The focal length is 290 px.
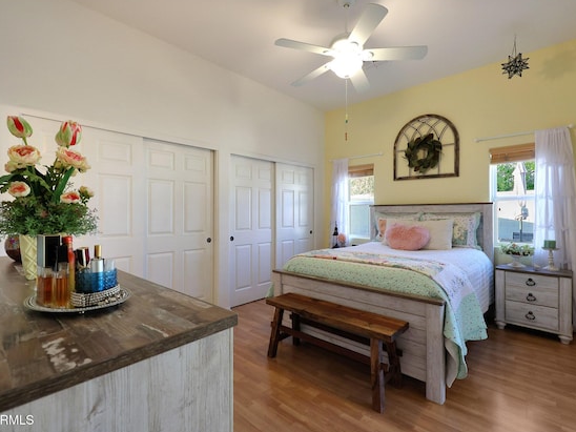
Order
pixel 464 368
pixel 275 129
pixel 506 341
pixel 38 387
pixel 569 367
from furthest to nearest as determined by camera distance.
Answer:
pixel 275 129
pixel 506 341
pixel 569 367
pixel 464 368
pixel 38 387

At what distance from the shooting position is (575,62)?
2.76 meters

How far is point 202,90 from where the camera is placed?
3266mm

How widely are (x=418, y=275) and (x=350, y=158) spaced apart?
2.84 m

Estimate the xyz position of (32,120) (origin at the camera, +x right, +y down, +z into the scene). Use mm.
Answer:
(-1925, -722, 2248)

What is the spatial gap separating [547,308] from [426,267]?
5.05 ft

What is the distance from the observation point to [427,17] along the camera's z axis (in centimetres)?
244

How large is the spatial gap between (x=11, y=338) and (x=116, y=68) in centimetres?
270

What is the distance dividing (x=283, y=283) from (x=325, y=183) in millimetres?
2531

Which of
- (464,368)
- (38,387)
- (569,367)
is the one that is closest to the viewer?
(38,387)

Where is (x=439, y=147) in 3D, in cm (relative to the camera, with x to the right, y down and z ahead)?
(191, -86, 362)

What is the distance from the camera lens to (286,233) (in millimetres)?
4286

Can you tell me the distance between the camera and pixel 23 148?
3.20 feet

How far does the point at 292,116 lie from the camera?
430 centimetres

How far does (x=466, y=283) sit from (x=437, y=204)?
1622 mm

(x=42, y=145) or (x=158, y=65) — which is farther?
(x=158, y=65)

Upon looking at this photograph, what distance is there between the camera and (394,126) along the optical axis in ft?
13.2

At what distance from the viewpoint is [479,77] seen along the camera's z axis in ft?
10.9

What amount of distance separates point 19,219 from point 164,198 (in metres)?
2.04

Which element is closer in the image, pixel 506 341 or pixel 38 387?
pixel 38 387

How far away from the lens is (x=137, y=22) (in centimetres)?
265

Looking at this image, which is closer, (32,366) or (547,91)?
(32,366)

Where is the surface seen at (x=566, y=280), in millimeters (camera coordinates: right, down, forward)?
(2446, 563, 2526)
